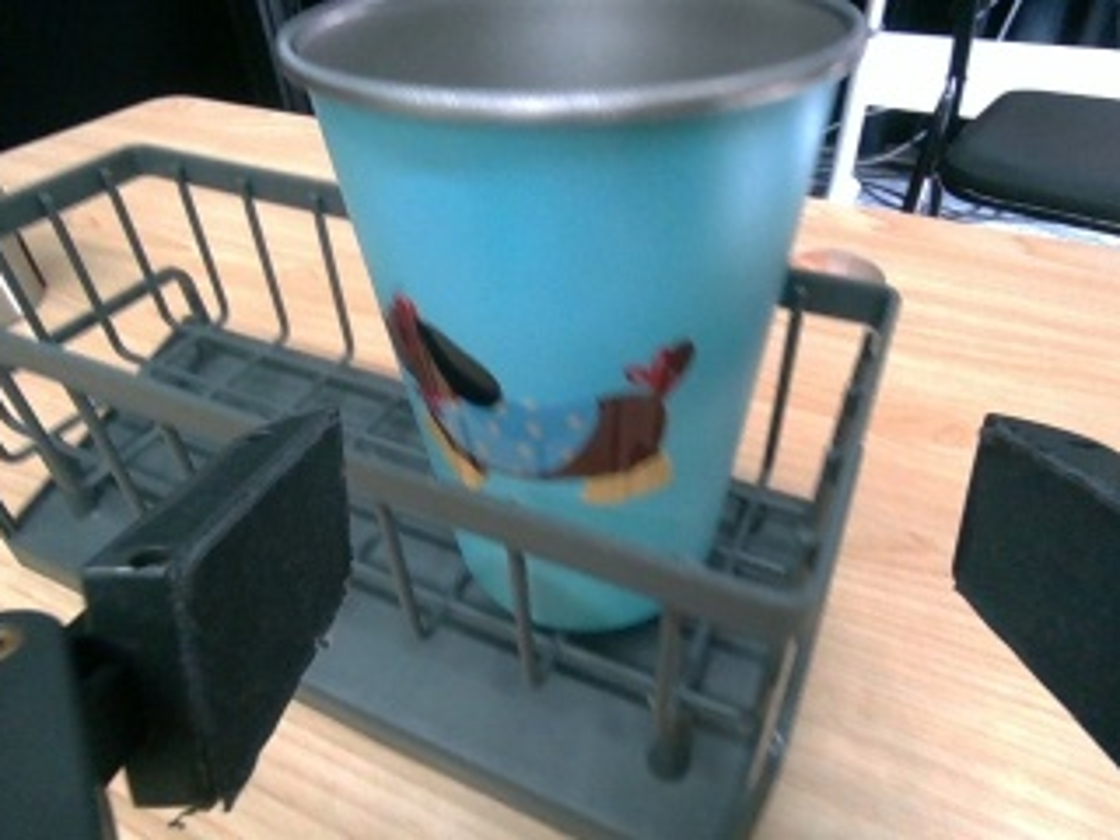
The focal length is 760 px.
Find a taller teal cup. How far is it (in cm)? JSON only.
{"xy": [575, 138], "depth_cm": 8.6}
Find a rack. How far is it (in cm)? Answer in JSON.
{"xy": [183, 341], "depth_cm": 26.3}
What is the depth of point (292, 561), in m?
0.075
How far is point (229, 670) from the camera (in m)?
0.065
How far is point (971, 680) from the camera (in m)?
0.202
